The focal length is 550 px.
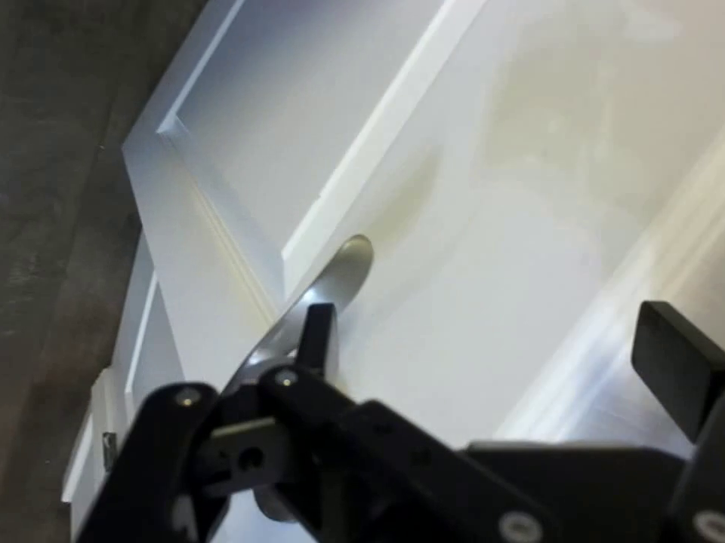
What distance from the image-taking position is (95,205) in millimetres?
1080

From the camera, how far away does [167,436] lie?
0.097 m

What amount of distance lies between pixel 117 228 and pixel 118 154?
0.486ft

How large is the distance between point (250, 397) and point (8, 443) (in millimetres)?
1337

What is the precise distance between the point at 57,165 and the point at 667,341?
110.8cm

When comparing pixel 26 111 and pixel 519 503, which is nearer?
pixel 519 503

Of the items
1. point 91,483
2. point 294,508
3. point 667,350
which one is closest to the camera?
point 294,508

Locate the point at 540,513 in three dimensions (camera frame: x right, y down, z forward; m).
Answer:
(0.023, 0.031, 0.071)

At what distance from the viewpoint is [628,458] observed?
0.093 meters

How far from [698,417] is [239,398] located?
10.5 cm

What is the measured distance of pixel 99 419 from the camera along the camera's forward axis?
109.7 centimetres

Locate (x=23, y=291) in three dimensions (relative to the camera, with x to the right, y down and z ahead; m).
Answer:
(-0.646, 0.038, 1.089)

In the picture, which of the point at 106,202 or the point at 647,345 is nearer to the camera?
the point at 647,345

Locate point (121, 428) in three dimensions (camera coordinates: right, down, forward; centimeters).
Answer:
(-42.2, 27.7, 99.3)

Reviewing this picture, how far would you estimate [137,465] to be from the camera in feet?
0.296

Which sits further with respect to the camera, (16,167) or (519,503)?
(16,167)

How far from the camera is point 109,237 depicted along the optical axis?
1115 millimetres

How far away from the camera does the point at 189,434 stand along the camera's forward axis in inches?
3.82

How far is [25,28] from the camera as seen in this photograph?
0.927 m

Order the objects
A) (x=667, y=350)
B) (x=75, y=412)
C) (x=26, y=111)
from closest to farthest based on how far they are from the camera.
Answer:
(x=667, y=350) → (x=26, y=111) → (x=75, y=412)

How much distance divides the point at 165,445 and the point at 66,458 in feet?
4.531

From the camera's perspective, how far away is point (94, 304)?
115.5 centimetres
